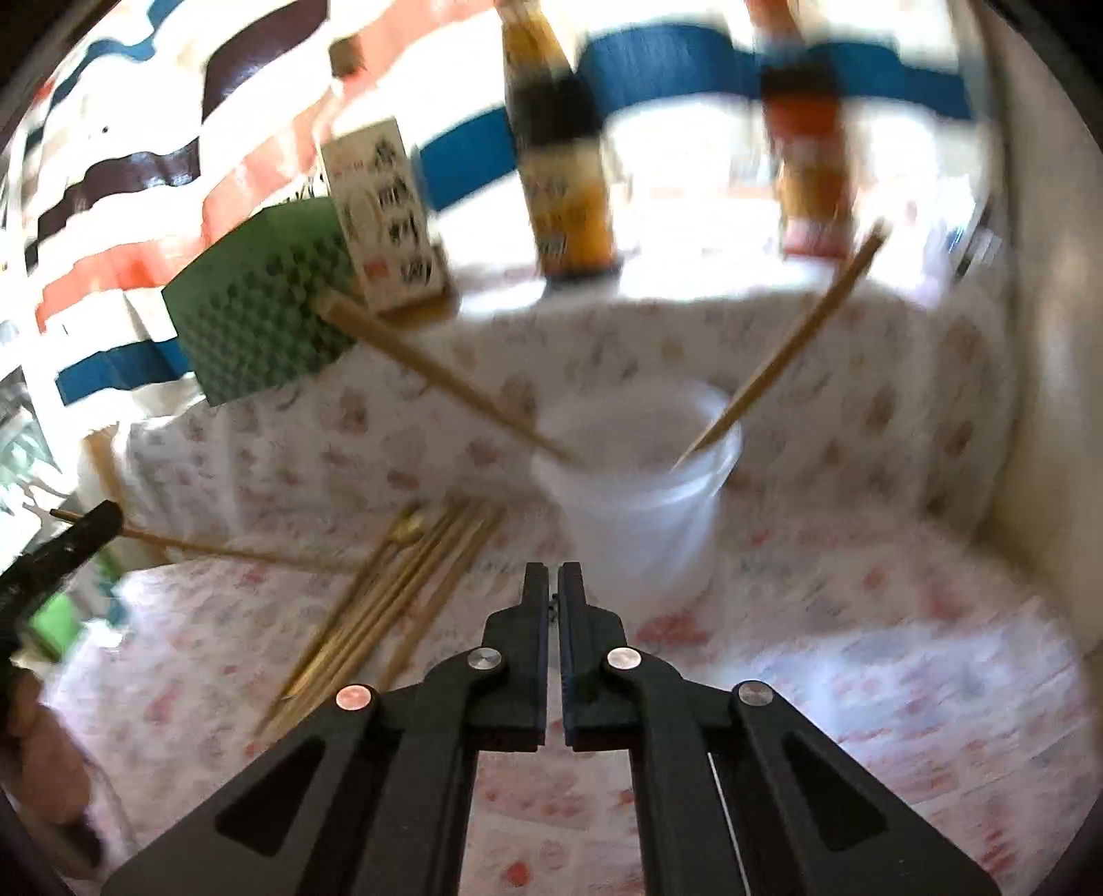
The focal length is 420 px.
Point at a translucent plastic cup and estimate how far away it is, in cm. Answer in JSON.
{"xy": [641, 521], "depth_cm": 17.0}
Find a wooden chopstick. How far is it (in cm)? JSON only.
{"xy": [798, 337], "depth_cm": 13.1}
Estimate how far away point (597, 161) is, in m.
0.223
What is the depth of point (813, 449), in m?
0.263
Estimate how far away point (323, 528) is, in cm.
35.6
